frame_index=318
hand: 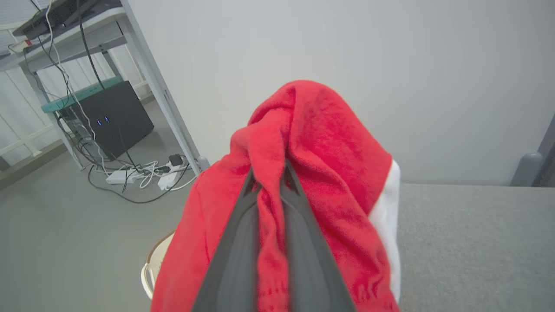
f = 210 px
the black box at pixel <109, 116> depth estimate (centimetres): 127.3
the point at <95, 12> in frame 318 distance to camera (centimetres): 62.9
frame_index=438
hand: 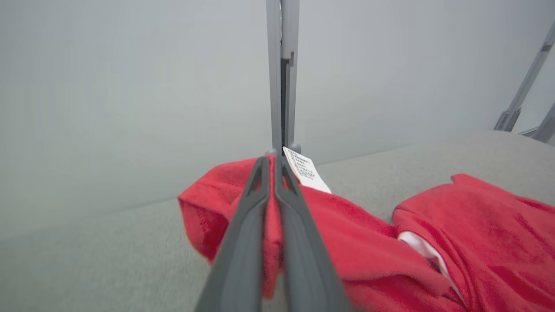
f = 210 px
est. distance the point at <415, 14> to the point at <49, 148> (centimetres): 88.7
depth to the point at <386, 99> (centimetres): 62.5
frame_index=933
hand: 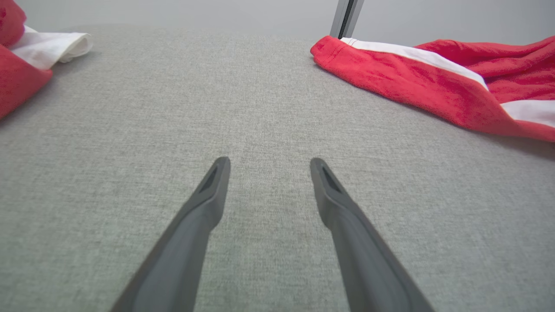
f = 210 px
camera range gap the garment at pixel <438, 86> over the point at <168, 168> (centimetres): 6.6
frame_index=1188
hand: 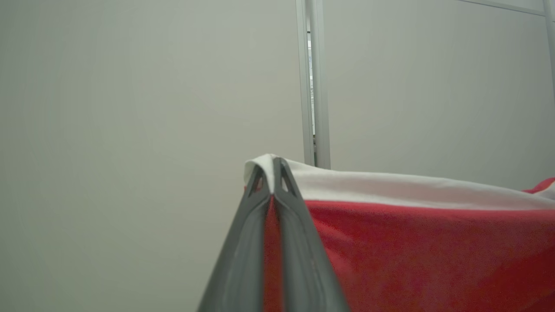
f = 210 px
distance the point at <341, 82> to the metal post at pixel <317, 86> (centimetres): 7.4
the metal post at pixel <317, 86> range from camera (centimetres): 59.2
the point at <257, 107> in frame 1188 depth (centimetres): 56.2
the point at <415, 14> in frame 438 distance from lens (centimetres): 51.8
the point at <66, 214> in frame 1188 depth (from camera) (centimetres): 45.0
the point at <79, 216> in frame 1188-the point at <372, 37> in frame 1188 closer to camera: point at <79, 216> in frame 1188
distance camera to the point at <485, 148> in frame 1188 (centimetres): 69.2
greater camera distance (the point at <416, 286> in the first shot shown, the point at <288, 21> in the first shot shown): point at <288, 21> in the first shot shown
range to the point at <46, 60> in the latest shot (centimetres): 45.3
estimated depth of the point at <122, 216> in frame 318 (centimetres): 92.8
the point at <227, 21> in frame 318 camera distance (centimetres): 50.0
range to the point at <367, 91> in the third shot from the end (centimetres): 59.6
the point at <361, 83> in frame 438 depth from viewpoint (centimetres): 57.8
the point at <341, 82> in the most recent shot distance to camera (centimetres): 60.9
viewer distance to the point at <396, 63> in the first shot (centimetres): 45.4
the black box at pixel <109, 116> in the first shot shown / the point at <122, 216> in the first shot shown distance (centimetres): 69.7
